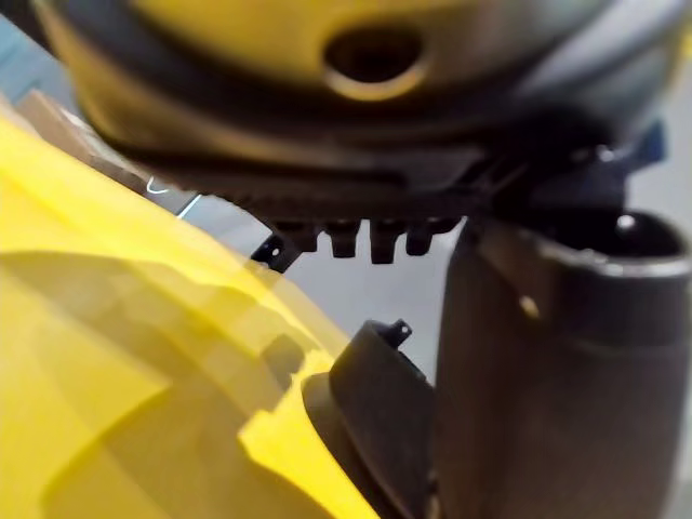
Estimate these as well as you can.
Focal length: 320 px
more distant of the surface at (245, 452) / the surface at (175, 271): the surface at (175, 271)
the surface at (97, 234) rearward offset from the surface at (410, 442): 3.2 cm
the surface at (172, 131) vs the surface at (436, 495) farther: the surface at (436, 495)
